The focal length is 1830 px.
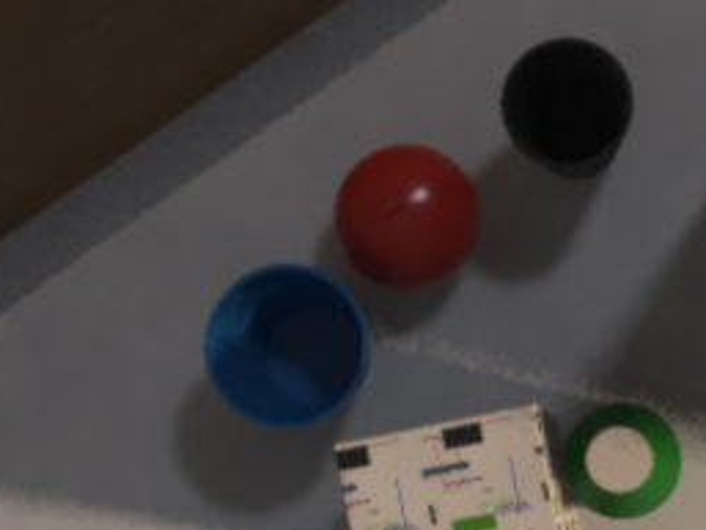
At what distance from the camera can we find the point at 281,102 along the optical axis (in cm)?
171.1

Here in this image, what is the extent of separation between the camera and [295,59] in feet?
5.62

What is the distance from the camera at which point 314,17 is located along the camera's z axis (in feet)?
5.60

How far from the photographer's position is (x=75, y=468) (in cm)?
102.0
